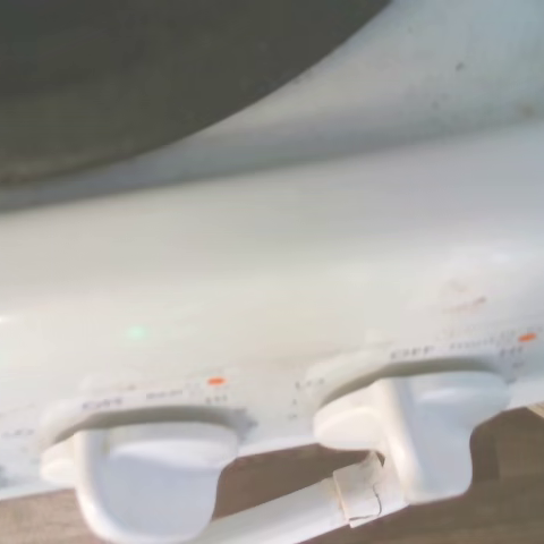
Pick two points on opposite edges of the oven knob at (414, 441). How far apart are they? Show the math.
Actual span ≈ 2.9 cm
Edge pixels: (408, 377), (420, 502)
Span in pixels = √((420 − 408)² + (502 − 377)²) = 126 px
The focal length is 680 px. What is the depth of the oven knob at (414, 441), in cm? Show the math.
Distance = focal length × actual span / span in pixels = 680 × 2.9 / 126 = 15.7 cm
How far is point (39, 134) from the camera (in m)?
0.122
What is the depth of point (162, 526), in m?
0.164
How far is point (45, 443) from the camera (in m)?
0.165
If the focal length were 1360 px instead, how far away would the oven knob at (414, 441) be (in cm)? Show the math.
Distance = focal length × actual span / span in pixels = 1360 × 2.9 / 126 = 31.3 cm
